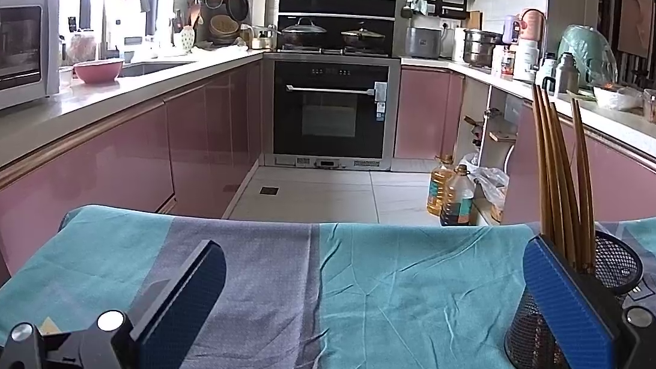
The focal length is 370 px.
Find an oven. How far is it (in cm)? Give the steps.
Position in the image: (328, 109)
Edges: (263, 108), (395, 115)
Size in the image = sqrt((395 - 263)^2 + (115 - 108)^2) = 132 px
Actual size ≈ 88.6 cm
Distance from the camera = focal length * actual size / size in the image = 370 * 88.6 / 132 = 248.3 cm
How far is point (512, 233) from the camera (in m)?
0.415
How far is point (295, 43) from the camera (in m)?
2.482
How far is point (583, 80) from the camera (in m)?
1.540
